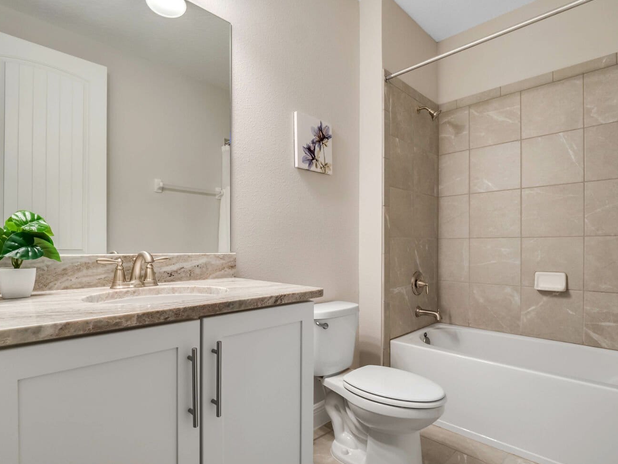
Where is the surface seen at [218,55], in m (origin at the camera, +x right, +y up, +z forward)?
(-0.40, 0.77, 1.60)

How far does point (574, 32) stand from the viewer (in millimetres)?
2306

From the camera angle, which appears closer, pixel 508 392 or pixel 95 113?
pixel 95 113

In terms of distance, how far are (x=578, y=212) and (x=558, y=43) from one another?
1.06 metres

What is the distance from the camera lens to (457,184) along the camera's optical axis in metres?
2.76

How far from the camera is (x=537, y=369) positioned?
69.9 inches

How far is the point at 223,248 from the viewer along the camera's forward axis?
1.59 metres

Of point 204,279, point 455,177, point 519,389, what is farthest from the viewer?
point 455,177

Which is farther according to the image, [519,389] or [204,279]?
[519,389]

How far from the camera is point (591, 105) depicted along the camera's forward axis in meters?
2.22

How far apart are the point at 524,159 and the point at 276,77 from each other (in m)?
1.71

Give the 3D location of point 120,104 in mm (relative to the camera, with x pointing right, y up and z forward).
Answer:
(-680, 460, 1313)

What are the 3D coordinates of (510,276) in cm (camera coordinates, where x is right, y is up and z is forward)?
(134, -30, 248)

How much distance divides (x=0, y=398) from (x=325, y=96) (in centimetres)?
196

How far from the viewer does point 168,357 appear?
0.85 m

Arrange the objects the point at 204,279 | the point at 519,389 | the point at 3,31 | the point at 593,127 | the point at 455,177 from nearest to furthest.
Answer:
the point at 3,31 < the point at 204,279 < the point at 519,389 < the point at 593,127 < the point at 455,177

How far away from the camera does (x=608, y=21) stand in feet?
7.19

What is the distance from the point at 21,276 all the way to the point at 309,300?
0.83 metres

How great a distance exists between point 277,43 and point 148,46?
0.69m

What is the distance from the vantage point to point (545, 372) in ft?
5.74

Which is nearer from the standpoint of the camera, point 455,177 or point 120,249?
point 120,249

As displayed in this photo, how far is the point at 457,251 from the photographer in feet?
8.96

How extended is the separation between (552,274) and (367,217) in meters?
1.18
